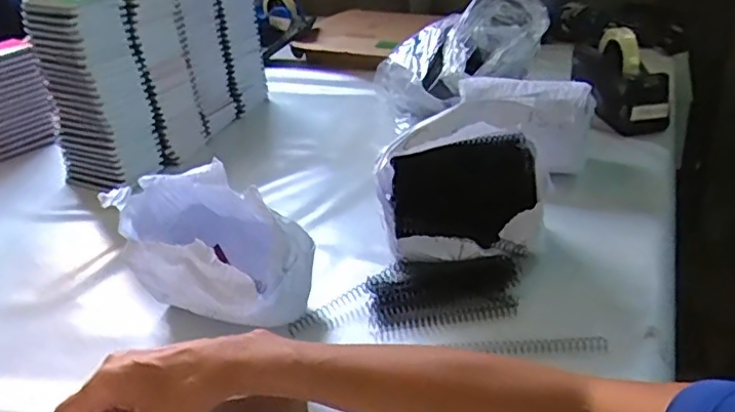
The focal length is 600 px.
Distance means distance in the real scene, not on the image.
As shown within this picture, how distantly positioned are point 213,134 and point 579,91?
651 mm

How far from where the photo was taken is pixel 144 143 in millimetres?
968

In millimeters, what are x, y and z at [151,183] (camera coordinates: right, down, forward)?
(-239, -24, 663)

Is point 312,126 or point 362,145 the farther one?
point 312,126

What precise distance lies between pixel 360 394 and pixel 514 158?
0.419 meters

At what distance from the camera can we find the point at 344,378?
1.247 feet

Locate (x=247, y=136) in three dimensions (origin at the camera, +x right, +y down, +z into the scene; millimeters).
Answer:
(-236, -136, 1181)

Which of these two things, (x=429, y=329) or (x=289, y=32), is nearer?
(x=429, y=329)

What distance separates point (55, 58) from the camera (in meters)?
0.899

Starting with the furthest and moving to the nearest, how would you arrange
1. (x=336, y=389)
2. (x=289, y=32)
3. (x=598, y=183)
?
(x=289, y=32), (x=598, y=183), (x=336, y=389)

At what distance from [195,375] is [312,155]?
65.2cm

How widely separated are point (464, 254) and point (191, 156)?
0.596m

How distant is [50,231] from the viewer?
0.873m

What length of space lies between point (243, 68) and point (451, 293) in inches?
28.09

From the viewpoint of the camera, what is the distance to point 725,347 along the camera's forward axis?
1.766 metres

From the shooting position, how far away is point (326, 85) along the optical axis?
1.263m

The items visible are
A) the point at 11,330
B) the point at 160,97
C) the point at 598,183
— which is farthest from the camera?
the point at 160,97

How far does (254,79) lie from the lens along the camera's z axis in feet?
3.918

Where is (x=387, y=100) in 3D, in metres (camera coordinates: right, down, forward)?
(0.036, -0.190, 1.082)

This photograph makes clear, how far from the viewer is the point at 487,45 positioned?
105.8 centimetres

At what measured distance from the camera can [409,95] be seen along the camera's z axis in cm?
103.9

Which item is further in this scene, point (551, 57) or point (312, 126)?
point (551, 57)

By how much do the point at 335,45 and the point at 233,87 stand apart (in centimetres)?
33.1
